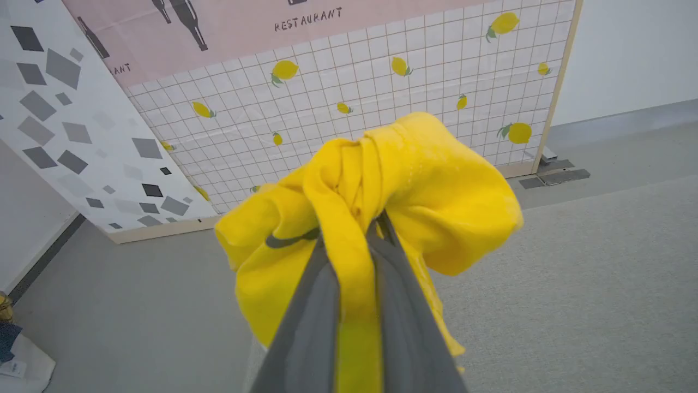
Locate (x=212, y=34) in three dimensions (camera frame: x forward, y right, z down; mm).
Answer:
(650, -328, -373)

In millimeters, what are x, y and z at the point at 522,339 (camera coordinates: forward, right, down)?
(316, 217, 190)

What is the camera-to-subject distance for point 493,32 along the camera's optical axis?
0.672 meters

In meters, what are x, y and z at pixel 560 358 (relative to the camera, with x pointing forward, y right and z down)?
(0.292, 0.249, 0.201)

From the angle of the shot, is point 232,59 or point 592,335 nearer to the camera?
point 592,335

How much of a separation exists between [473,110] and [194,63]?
0.800m

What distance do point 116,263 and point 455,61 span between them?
4.879 ft

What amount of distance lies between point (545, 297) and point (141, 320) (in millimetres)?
1158

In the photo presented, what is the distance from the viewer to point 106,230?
109.3 centimetres

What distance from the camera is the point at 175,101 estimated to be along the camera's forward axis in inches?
29.76

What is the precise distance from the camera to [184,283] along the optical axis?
38.11 inches

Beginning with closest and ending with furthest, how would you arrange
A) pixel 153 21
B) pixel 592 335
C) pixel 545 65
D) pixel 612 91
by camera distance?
pixel 592 335
pixel 153 21
pixel 545 65
pixel 612 91

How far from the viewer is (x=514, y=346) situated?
31.3cm

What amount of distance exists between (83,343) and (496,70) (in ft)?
5.200

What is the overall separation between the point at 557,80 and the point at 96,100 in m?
1.330

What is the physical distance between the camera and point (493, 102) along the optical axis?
31.34 inches

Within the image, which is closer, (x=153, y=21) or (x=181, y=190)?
(x=153, y=21)

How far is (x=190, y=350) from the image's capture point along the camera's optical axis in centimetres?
78.7

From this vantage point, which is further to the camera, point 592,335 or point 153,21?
point 153,21

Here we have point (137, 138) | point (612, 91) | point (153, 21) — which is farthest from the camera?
point (612, 91)

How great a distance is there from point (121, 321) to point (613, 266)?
1.335 meters

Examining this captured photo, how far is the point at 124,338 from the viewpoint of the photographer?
85.0 centimetres

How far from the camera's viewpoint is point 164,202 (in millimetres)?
1008
